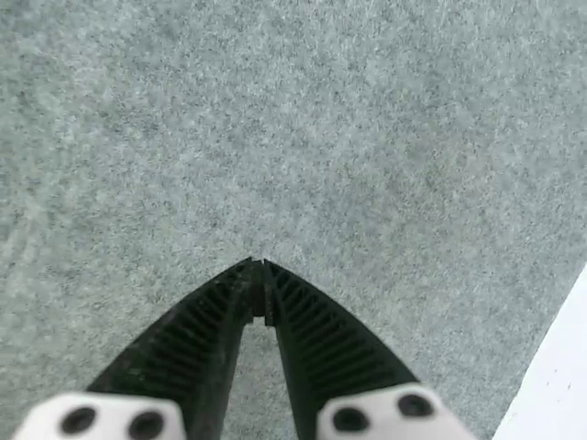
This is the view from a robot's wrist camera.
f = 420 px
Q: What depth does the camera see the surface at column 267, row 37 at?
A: ~21.5 centimeters
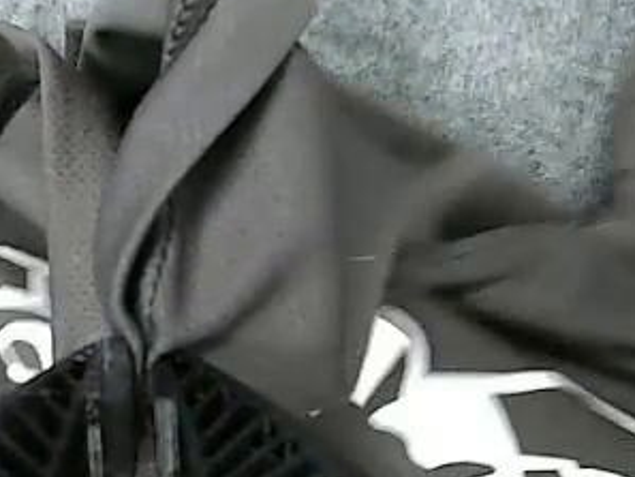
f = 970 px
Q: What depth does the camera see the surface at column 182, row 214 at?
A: ~14.8 centimeters
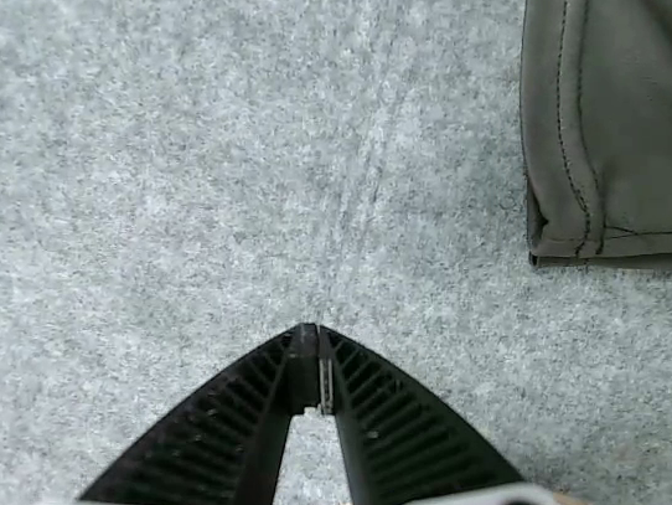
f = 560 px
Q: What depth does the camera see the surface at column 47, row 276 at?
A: ~21.5 centimeters
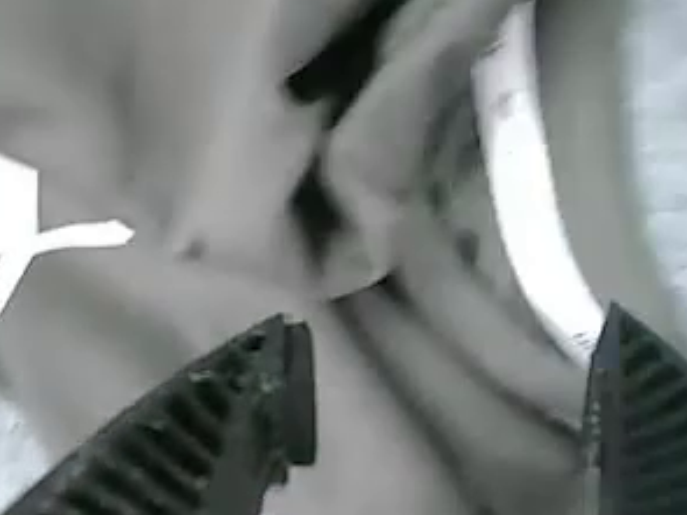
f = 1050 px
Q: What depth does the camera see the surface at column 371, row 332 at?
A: ~22.4 centimeters
